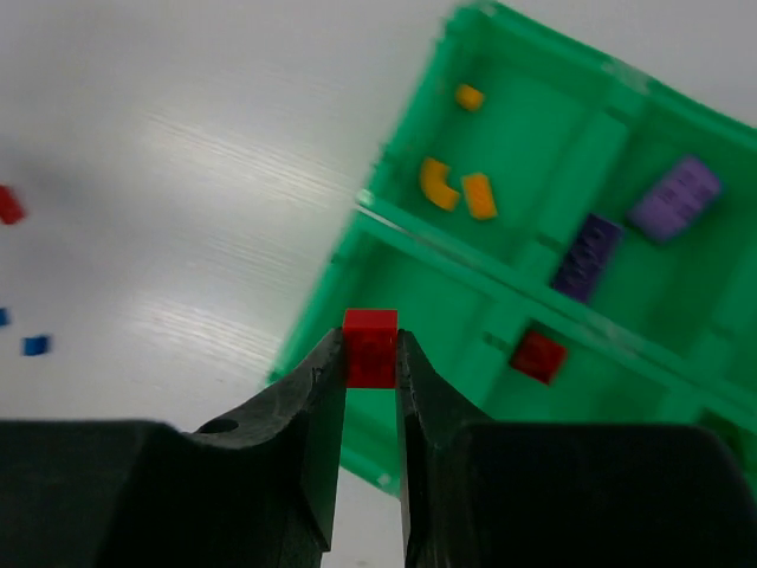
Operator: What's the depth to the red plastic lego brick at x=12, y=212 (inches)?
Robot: 15.6 in
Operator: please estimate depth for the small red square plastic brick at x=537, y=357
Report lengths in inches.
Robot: 13.8 in
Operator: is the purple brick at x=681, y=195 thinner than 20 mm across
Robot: no
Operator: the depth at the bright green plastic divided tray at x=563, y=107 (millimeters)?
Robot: 359 mm
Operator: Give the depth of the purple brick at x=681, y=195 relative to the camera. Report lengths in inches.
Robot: 12.8 in
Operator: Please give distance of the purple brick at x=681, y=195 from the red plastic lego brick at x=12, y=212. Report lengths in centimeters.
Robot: 53.8 cm
